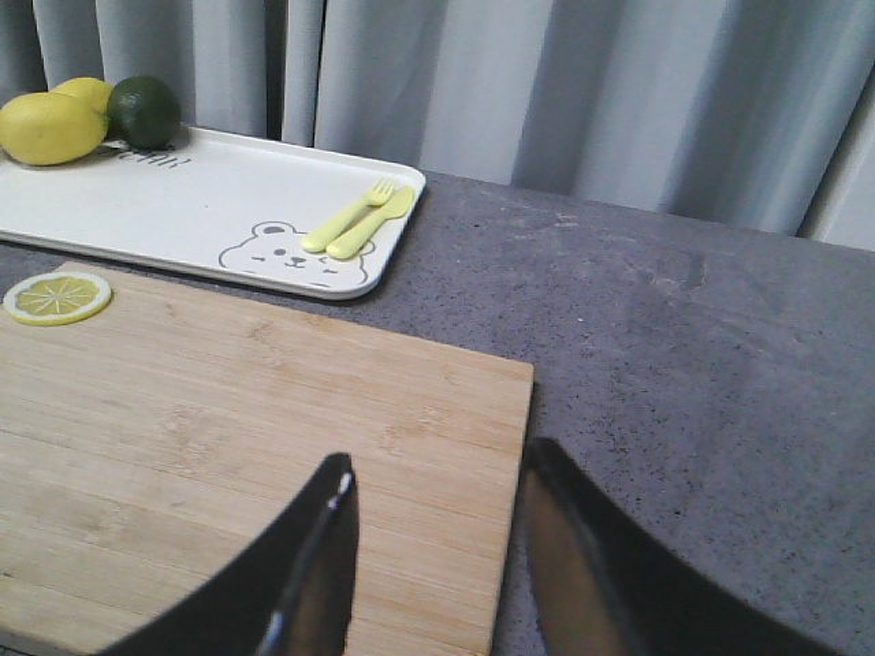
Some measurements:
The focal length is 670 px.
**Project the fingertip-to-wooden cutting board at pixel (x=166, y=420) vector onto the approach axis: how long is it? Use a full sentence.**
The fingertips would draw even with the wooden cutting board after a forward move of 0.209 m.

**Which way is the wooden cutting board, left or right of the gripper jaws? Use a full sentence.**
For alignment with the wooden cutting board, the direction of travel is left.

